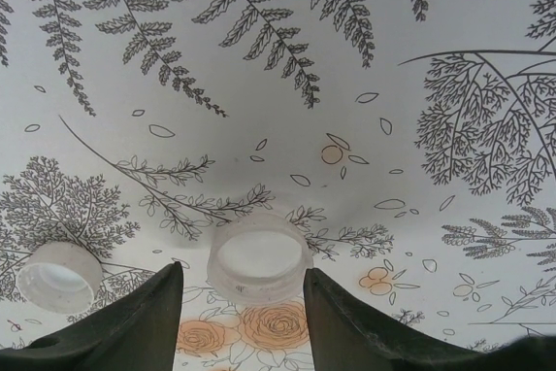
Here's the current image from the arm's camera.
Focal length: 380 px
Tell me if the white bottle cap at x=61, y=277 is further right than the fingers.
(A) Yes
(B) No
(B) No
